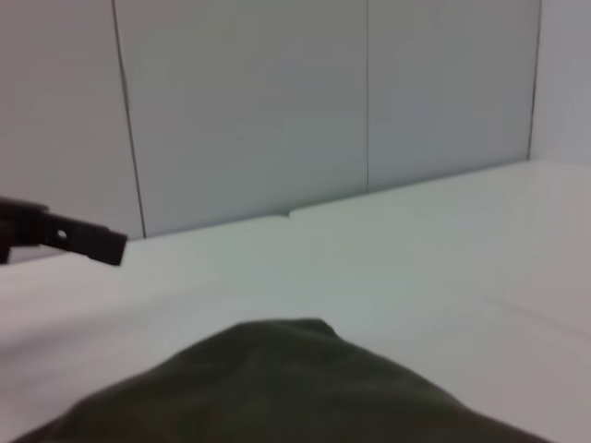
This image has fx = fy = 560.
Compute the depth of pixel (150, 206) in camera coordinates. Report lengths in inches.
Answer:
30.2 in
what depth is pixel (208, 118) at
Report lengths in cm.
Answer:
78.1 cm
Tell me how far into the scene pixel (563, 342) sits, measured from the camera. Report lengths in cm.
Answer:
43.9 cm
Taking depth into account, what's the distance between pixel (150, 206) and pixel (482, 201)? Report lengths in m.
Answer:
0.493 m
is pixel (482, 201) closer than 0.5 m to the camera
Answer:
no
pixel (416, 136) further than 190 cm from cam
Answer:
no
